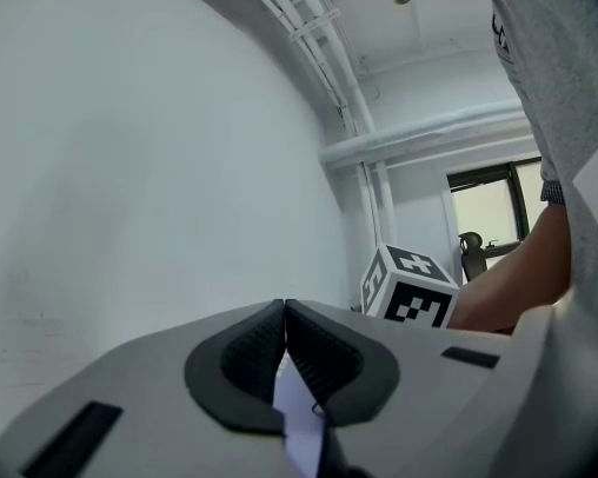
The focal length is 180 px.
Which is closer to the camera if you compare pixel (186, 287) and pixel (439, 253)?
Pixel (186, 287)

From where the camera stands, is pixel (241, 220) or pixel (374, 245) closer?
Pixel (241, 220)

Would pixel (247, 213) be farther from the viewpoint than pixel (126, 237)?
Yes

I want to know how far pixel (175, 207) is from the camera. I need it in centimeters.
~41.0 cm

